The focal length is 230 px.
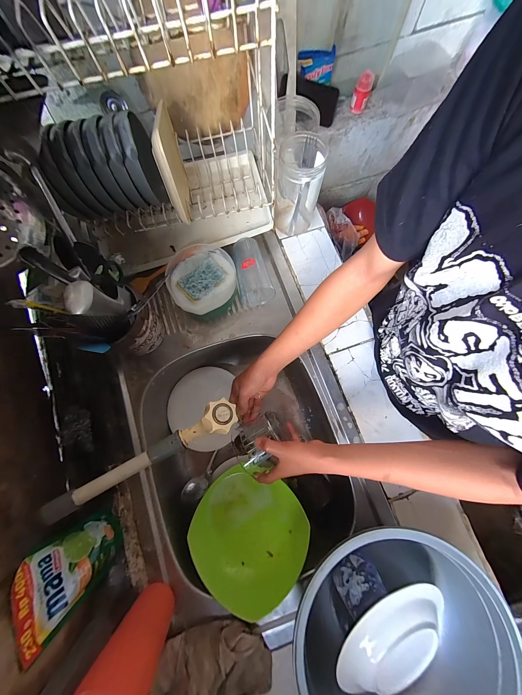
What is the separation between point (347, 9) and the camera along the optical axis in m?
0.528

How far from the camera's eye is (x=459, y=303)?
0.710 feet

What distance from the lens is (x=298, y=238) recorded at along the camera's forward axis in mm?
568

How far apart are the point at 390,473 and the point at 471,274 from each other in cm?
27.6

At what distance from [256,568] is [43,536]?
354 mm

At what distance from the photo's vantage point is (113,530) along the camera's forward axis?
1.397 ft

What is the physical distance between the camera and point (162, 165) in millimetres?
388

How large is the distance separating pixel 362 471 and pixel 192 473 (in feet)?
1.305

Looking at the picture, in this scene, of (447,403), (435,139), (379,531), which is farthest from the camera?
(379,531)

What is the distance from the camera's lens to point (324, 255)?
0.564 m

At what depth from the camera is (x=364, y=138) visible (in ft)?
2.344

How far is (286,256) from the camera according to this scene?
1.829ft

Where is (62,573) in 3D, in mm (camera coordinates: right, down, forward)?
(-294, 336, 347)

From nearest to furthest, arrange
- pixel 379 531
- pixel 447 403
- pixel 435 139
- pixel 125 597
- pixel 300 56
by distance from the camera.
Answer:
pixel 435 139 < pixel 447 403 < pixel 379 531 < pixel 125 597 < pixel 300 56

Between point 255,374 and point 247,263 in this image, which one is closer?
point 255,374

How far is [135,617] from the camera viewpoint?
0.360 m

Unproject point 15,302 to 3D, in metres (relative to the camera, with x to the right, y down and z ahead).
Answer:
(-0.286, -0.052, 0.274)

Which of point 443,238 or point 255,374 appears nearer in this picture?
point 443,238

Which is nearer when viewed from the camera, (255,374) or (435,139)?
(435,139)

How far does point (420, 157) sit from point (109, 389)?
0.600m

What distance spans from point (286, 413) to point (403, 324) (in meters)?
0.366

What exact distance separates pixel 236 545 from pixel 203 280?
544 mm

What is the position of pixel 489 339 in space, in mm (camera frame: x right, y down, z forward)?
(195, -7, 200)
